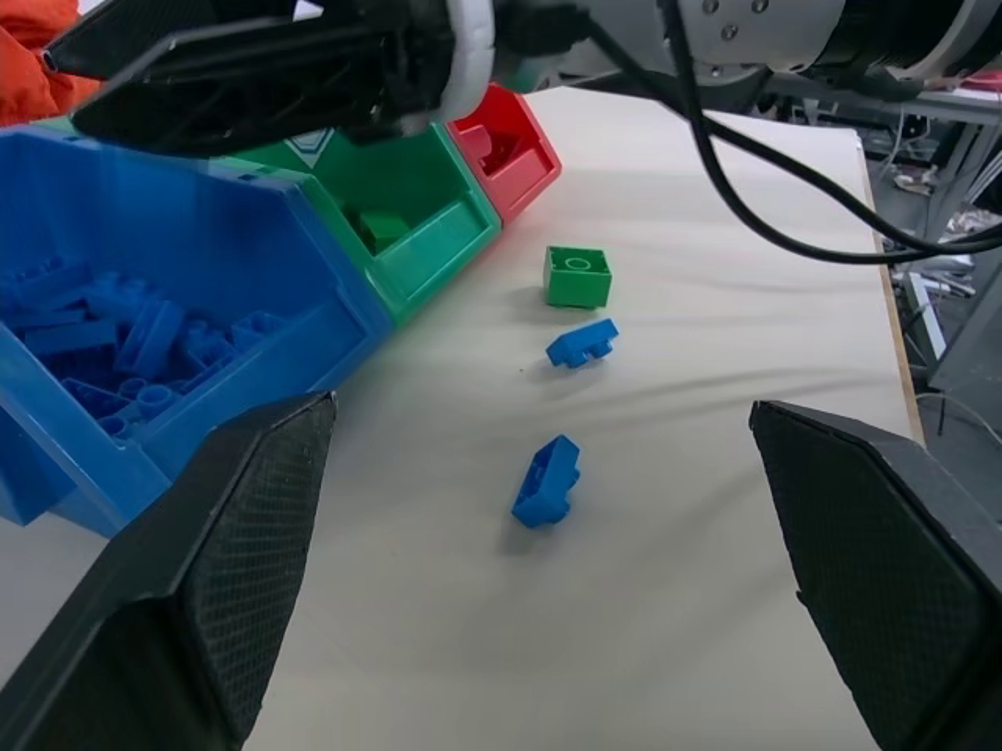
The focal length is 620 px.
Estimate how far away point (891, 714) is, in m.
0.07
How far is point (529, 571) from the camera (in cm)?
19.9
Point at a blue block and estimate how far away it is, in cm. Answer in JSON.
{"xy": [540, 504], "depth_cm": 20.3}
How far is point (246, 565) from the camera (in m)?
0.07
